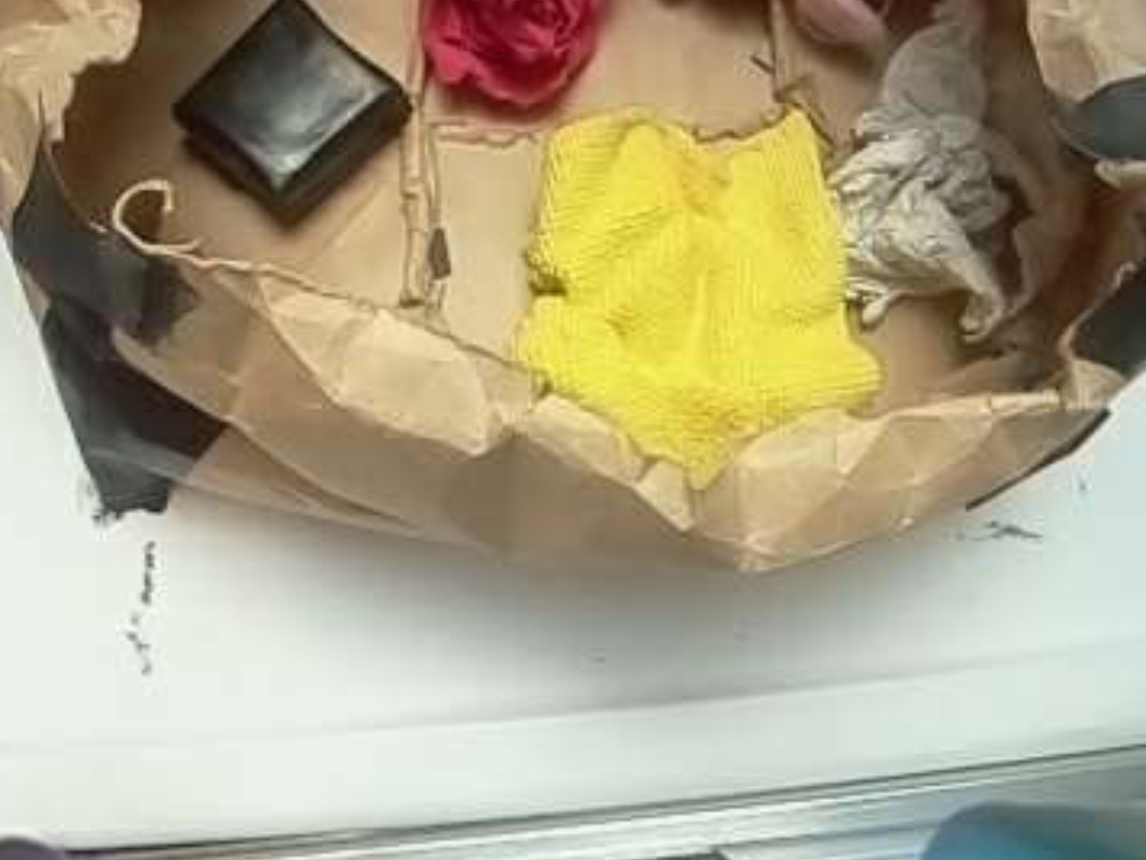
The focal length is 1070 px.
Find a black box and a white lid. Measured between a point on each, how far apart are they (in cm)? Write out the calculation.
Black box: pixel (291, 101), depth ~ 28.1 cm
White lid: pixel (564, 649), depth ~ 29.0 cm
Gap in the image plane ~ 16.4 cm
Depth gap = 29.0 - 28.1 = 0.9 cm
Distance = sqrt(gap in the image plane**2 + depth gap**2) = sqrt(16.4**2 + 0.9**2) = 16.4 cm
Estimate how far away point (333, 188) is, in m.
0.296
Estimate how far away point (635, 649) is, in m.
0.290
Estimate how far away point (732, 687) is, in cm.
28.9
